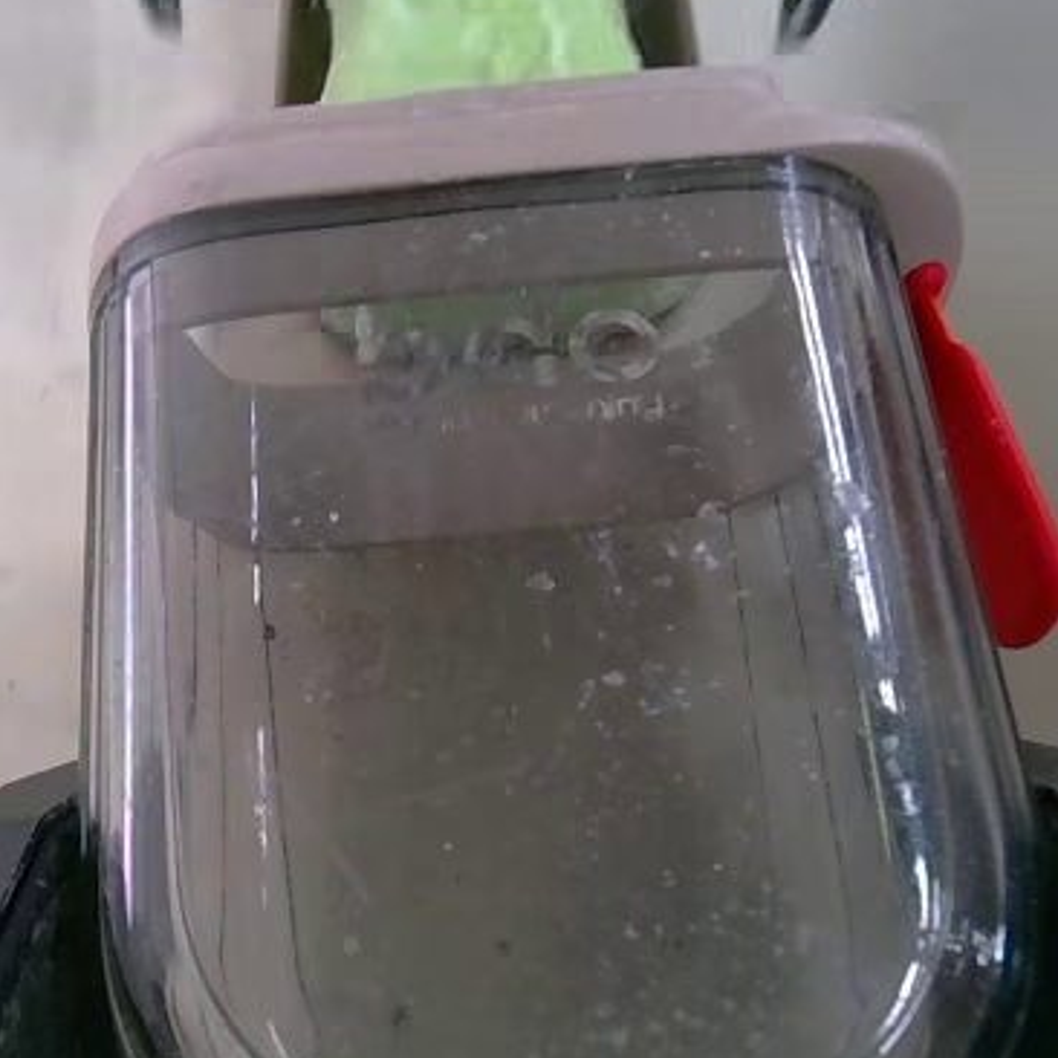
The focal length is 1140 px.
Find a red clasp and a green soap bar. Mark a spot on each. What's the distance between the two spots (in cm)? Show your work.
Red clasp: pixel (1013, 533), depth ≈ 9.3 cm
Green soap bar: pixel (417, 27), depth ≈ 10.5 cm
Difference in the image plane ≈ 6.9 cm
Depth difference = 10.5 − 9.3 = 1.2 cm
Distance = √(difference in the image plane² + depth difference²) = √(6.9² + 1.2²) = 7.0 cm
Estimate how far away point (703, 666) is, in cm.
7.8
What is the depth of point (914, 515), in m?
0.080
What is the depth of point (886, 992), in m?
0.070
